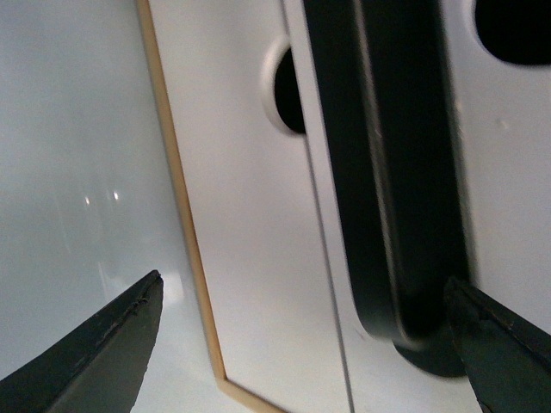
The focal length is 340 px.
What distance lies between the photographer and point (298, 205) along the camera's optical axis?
141 millimetres

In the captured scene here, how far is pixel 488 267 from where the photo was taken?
9.8cm

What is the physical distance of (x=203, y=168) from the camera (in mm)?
192

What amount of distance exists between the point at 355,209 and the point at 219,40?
0.360 feet

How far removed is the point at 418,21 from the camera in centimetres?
8.5

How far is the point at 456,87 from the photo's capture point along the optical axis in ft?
0.304

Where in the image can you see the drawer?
(504, 138)

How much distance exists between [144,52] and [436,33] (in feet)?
0.617

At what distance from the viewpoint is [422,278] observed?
0.090m

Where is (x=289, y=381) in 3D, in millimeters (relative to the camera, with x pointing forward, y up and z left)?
(181, -91, -7)

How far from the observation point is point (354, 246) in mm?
95

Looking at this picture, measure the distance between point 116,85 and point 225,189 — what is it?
97 millimetres

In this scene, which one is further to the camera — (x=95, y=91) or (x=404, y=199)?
(x=95, y=91)

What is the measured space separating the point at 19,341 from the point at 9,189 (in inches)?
2.91

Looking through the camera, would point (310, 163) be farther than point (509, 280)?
Yes

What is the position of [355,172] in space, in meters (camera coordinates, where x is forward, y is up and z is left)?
(0.090, 0.010, -0.021)

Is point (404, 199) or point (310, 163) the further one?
point (310, 163)

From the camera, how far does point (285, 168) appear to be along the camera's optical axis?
14.2cm

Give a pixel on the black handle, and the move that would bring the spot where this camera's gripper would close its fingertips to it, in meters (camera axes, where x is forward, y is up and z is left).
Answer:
(387, 171), offset (-0.017, 0.032, -0.020)
